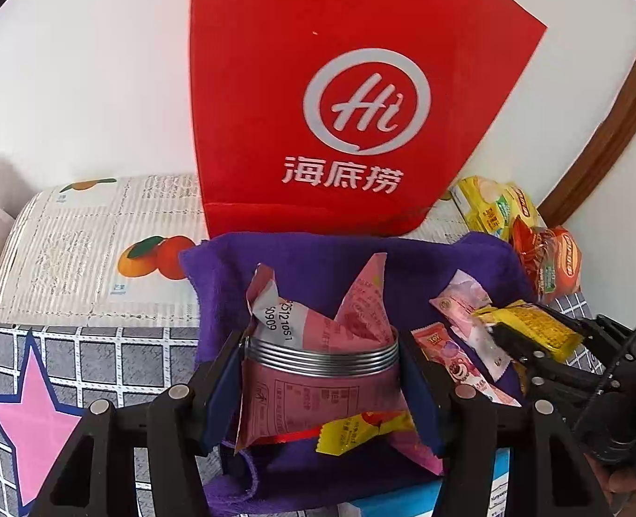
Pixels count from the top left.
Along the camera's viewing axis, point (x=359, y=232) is 28 centimeters out.
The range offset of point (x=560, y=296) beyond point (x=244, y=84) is 20 centimeters.
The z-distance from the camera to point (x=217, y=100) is 15 centimeters.
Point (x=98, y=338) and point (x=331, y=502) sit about 22 centimeters from each other.
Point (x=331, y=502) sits 13 centimeters from the camera.
